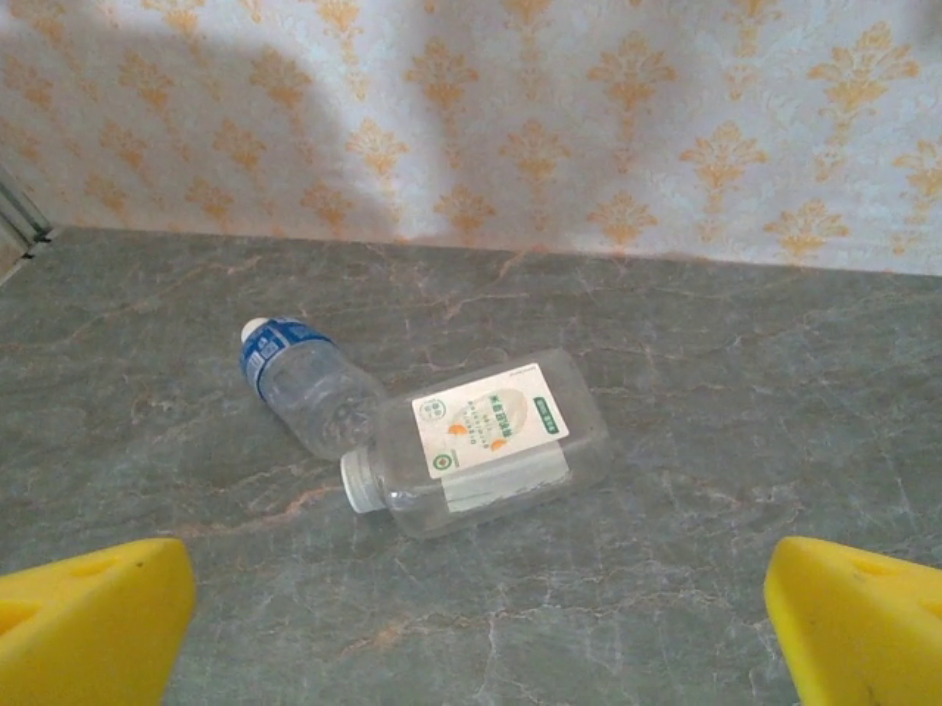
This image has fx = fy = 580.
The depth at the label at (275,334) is 41.9 cm.
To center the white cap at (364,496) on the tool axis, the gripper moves 7.0 cm to the left and 16.4 cm down.
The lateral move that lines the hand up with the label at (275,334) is 14.7 cm to the left.
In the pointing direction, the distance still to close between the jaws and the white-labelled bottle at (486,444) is 21.8 cm.
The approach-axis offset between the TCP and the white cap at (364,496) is 21.0 cm.
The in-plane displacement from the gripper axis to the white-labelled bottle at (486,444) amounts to 0.5 cm to the right and 13.2 cm down.
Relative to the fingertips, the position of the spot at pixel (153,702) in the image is lower.
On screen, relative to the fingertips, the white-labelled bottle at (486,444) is higher.
